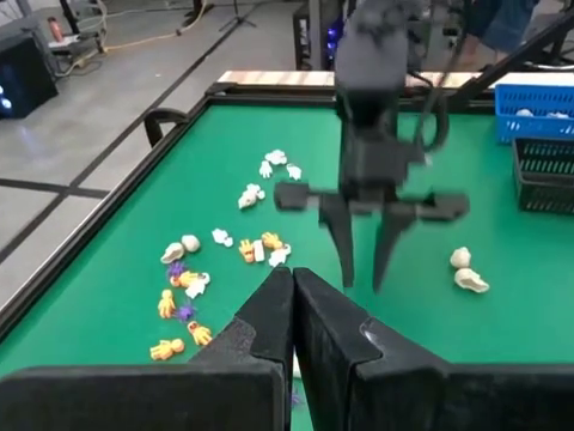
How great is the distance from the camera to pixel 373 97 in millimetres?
315

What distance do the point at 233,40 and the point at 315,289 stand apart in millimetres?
3781

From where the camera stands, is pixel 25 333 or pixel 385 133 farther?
pixel 25 333

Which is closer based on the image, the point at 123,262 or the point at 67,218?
the point at 123,262

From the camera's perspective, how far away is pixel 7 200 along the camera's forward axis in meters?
2.057

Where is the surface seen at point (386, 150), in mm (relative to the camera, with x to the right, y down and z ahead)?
(86, -57, 347)

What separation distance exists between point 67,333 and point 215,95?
24.39 inches

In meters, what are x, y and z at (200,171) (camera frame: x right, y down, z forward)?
(-0.159, -0.080, 0.698)

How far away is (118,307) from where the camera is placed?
0.497 m

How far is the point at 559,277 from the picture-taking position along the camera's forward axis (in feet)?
1.503

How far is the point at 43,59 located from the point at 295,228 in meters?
3.406

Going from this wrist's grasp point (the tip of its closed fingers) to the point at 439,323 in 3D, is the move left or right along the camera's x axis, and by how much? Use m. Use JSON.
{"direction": "right", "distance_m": 0.163}

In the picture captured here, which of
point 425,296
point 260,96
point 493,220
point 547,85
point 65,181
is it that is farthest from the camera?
point 65,181

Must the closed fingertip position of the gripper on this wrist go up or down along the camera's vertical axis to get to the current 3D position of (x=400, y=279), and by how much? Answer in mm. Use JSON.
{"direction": "down", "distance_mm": 58}

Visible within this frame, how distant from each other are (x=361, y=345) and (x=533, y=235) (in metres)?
0.530

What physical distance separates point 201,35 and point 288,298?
4.106 m

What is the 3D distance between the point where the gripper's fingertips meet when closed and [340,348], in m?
0.047

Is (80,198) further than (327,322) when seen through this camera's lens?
Yes

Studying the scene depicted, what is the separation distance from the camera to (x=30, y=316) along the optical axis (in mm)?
501

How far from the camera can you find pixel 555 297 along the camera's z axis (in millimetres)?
441

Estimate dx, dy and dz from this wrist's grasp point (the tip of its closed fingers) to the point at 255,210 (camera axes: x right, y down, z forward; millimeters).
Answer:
(-52, -28, 492)

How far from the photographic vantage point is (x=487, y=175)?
596 mm

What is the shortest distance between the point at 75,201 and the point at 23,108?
157.2 centimetres

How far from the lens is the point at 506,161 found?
0.616m

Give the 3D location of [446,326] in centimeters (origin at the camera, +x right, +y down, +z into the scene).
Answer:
(17.0, 11.9, 42.8)

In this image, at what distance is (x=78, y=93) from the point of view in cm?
307.2

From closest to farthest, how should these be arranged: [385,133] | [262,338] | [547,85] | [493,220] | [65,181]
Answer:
[262,338] → [385,133] → [493,220] → [547,85] → [65,181]
